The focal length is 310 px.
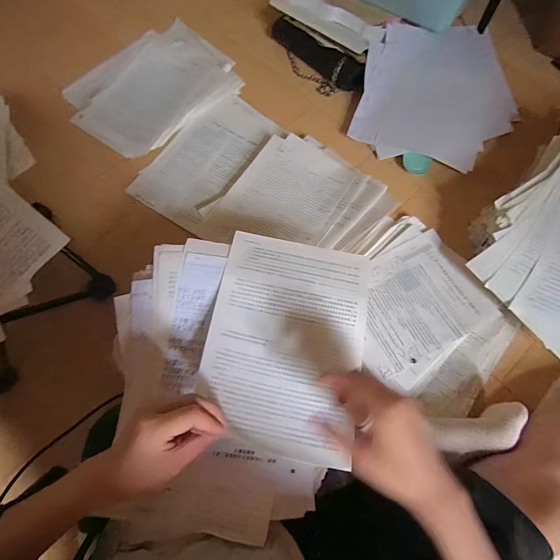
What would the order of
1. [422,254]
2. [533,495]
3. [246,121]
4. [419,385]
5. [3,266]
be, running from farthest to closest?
1. [246,121]
2. [422,254]
3. [419,385]
4. [533,495]
5. [3,266]

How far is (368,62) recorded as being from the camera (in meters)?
0.65

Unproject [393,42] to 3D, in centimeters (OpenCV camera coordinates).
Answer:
(24.7, -51.8, 66.5)

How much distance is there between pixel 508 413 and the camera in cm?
44.1

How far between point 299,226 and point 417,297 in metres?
0.25

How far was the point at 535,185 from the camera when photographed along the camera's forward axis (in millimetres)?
505

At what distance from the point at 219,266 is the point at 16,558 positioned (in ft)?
1.08

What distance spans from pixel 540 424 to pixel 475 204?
0.39m

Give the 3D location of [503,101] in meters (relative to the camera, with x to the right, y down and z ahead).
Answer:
(0.473, -0.380, 0.652)

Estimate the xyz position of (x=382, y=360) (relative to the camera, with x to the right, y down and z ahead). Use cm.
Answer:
(17.0, 13.5, 52.0)

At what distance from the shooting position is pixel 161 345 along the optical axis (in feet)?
1.26

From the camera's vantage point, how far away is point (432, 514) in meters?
0.24

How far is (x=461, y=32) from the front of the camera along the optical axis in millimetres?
699

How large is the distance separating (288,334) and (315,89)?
0.59 m

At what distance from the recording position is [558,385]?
19.41 inches

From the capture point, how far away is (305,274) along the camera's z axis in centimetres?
41.7

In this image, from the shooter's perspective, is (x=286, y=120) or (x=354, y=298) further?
(x=286, y=120)

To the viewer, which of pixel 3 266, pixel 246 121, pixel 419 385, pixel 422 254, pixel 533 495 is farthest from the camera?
pixel 246 121

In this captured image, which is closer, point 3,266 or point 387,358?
point 3,266

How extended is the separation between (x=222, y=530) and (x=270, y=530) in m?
0.05

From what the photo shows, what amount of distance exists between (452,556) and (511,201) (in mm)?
490

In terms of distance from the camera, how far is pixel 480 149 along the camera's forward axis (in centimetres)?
62.4

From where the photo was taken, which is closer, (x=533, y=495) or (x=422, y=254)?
(x=533, y=495)
